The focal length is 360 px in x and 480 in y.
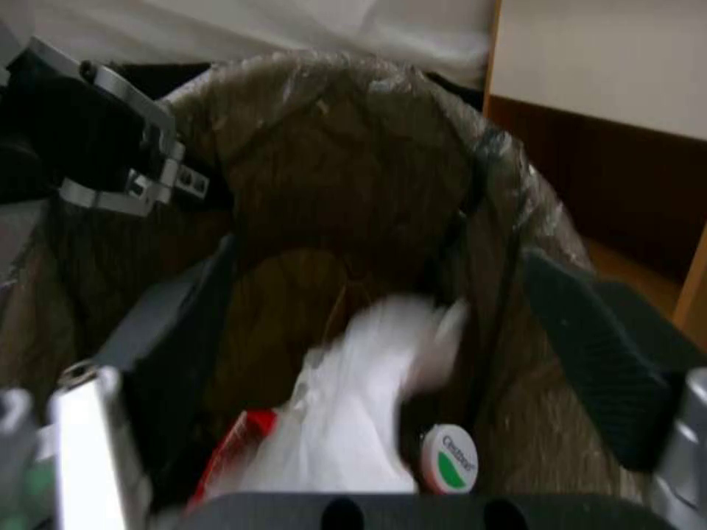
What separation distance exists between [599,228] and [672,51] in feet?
1.390

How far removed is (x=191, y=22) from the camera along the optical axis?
0.461 metres

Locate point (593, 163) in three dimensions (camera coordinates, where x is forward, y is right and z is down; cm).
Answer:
(78.2, 52.1, -17.0)

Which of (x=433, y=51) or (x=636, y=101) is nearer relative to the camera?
(x=636, y=101)

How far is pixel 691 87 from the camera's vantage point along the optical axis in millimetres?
401

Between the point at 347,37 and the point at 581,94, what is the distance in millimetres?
346

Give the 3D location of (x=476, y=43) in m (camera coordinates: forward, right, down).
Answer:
(0.620, 0.208, -0.292)

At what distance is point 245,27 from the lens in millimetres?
489

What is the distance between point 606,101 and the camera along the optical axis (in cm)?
48.4

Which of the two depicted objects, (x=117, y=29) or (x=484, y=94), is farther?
(x=484, y=94)

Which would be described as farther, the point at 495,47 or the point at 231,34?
the point at 495,47

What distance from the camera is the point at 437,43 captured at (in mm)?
591

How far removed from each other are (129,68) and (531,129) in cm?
69.1

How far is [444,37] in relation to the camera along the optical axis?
1.945ft

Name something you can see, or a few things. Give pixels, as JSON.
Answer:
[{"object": "bottle cap", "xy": [449, 460]}, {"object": "crumpled white tissue", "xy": [353, 413]}, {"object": "red wrapper", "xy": [236, 449]}]

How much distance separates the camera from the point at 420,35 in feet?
1.888

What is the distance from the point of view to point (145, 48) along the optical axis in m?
0.459

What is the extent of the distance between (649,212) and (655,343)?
810mm
